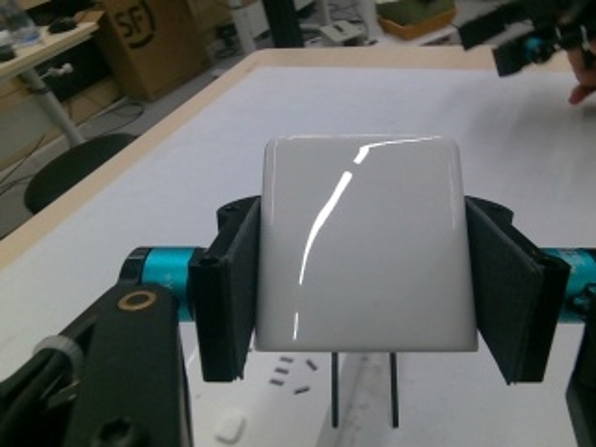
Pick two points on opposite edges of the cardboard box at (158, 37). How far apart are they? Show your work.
True size ≈ 58.5 cm
Edges: (107, 59), (194, 22)
Apparent size = √((194 - 107)² + (59 - 22)²) = 95 px
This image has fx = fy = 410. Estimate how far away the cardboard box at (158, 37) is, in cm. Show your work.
Depth = focal length × true size / apparent size = 410 × 58.5 / 95 = 252.5 cm
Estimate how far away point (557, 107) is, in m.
0.388
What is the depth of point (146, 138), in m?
0.555
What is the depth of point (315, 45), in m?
2.275
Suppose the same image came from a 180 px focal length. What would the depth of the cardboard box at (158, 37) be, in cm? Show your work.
Depth = focal length × true size / apparent size = 180 × 58.5 / 95 = 110.8 cm
